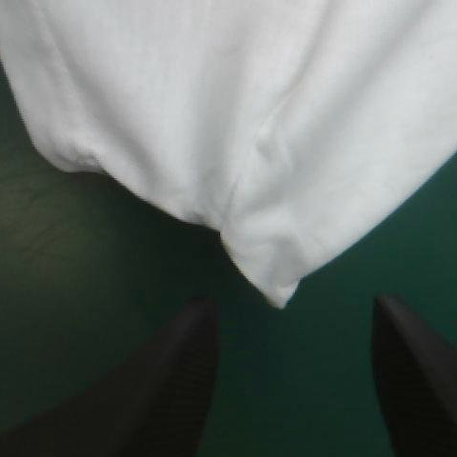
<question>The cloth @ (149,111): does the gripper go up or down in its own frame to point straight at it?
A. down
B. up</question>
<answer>B</answer>
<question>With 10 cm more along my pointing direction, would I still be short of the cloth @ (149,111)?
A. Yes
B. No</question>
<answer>B</answer>
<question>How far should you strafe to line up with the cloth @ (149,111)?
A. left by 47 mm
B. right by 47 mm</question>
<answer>A</answer>
